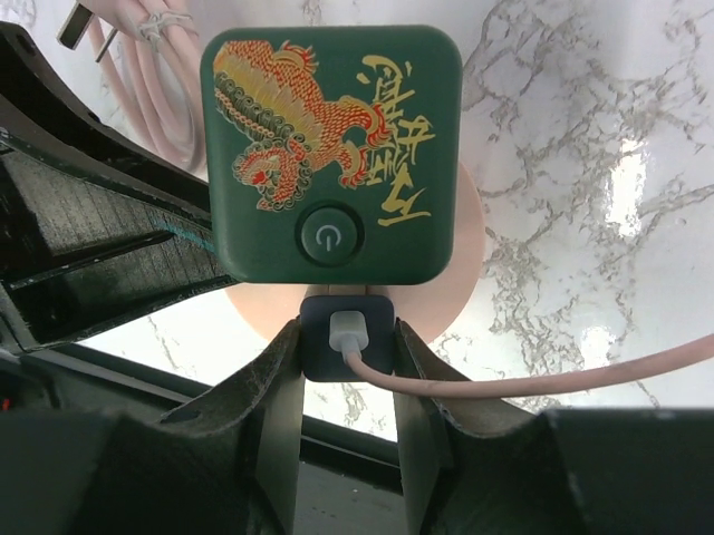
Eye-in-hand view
**Question:** How much farther than the dark adapter located at 318,357 is the point at 657,386 from the camera?
**Answer:** Depth difference is 1.9 in.

**Question:** How much farther than the point at 345,211 is the point at 328,321 from the camera?
**Answer:** Depth difference is 1.0 in.

**Question:** How much farther than the point at 300,70 is the point at 210,275 from the camera?
**Answer:** Depth difference is 2.4 in.

